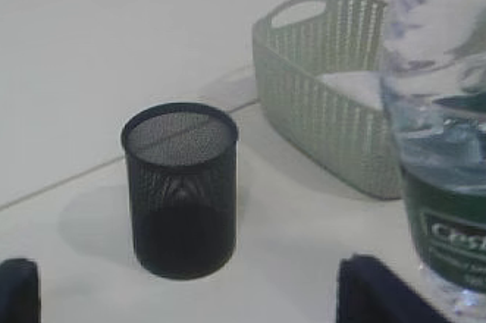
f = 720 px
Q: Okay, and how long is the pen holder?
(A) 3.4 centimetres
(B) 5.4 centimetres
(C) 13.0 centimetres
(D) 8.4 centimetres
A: C
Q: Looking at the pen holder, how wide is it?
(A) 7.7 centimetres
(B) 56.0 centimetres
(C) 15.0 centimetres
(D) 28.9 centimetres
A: A
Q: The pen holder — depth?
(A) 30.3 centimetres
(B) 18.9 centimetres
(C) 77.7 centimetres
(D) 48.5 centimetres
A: D
